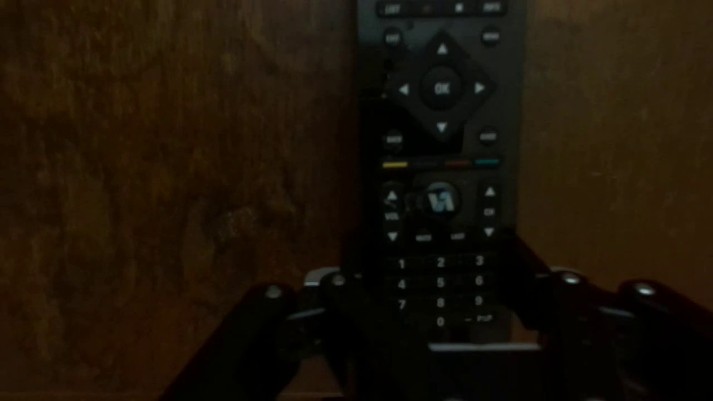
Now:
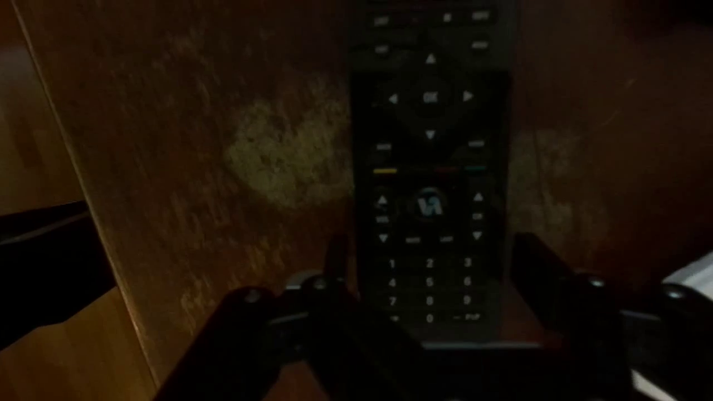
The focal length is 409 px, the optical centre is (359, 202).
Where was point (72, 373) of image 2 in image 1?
out of view
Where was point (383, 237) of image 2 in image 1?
moved
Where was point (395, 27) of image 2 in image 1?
moved
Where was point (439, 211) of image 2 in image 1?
moved
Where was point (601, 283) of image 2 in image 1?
on the gripper
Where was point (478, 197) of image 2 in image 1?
moved
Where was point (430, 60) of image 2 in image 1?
moved
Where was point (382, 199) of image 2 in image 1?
moved
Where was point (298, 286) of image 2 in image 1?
on the gripper
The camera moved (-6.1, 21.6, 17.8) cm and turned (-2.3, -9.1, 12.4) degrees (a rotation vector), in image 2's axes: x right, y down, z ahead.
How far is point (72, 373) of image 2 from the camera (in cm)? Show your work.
In image 1: out of view, so can't triangulate
Depth: about 113.3 cm
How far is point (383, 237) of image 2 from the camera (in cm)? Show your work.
In image 1: it moved, so can't triangulate
Depth: about 15.3 cm
